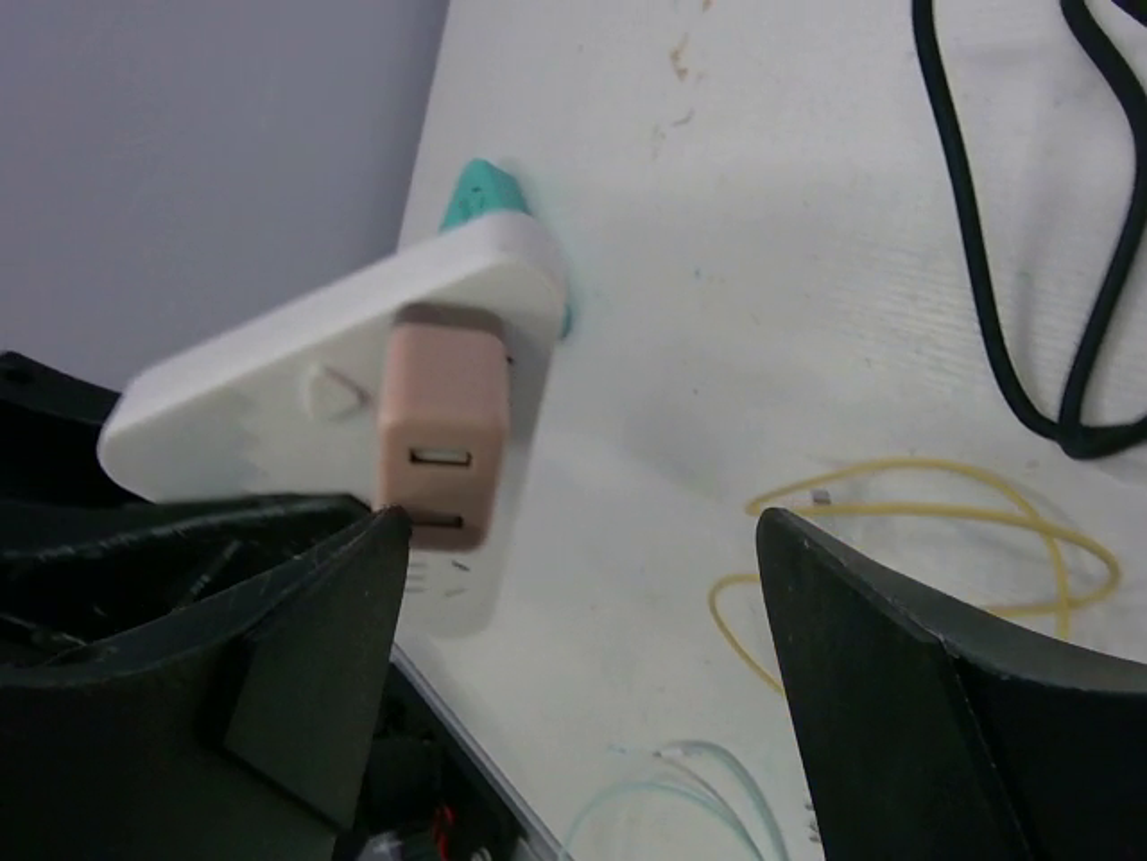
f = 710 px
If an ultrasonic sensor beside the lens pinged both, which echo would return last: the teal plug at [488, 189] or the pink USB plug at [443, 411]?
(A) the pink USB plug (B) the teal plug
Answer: (B)
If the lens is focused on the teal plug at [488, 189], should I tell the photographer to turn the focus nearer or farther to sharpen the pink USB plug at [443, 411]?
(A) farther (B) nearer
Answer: (B)
